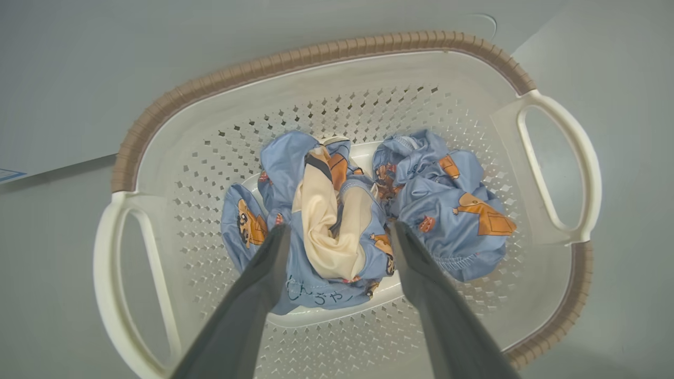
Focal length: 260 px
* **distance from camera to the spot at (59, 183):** 0.235 meters
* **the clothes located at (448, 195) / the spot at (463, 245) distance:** 0.040 meters
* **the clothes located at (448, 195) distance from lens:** 0.204 meters
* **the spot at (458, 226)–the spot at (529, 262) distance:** 0.074 meters
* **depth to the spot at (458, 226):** 0.194 meters
